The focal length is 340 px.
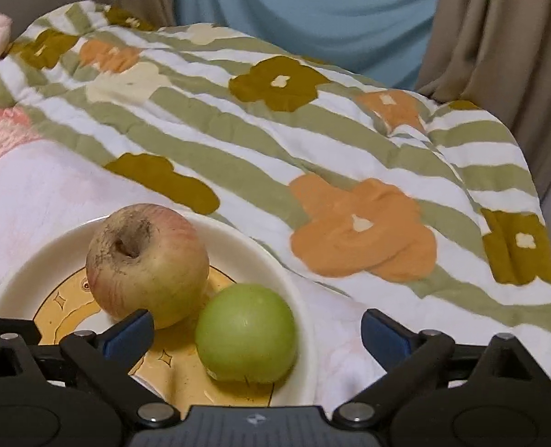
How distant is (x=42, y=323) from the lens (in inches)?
7.10

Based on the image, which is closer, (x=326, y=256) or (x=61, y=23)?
(x=326, y=256)

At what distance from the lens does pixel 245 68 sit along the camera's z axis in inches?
35.32

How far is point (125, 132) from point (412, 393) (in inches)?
30.67

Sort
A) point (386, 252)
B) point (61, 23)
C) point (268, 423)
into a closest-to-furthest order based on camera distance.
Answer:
1. point (268, 423)
2. point (386, 252)
3. point (61, 23)

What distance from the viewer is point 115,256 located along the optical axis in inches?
6.55

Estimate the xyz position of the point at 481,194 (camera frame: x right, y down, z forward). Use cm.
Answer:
(49.2, -7.0, 70.9)

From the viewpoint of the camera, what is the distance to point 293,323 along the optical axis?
0.174 metres

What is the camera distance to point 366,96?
2.940 ft

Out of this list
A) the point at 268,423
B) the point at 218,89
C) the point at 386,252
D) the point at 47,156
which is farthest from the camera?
the point at 218,89

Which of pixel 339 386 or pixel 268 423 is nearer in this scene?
pixel 268 423

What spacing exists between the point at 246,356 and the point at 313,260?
1.168 feet

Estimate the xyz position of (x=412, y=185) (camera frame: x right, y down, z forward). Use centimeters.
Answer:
(26.7, -7.4, 62.8)

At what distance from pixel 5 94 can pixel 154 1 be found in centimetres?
84.4

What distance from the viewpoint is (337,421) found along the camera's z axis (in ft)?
0.185

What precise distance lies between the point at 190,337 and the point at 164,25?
156.3cm

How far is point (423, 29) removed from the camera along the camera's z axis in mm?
1052

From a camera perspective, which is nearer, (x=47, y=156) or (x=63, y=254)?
(x=63, y=254)

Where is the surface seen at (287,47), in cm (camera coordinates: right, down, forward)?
(6.0, -74.4, 131.6)

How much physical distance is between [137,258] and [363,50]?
4.349ft

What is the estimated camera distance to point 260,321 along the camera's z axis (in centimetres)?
16.4

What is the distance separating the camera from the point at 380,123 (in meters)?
0.773

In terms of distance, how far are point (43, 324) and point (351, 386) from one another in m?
0.204
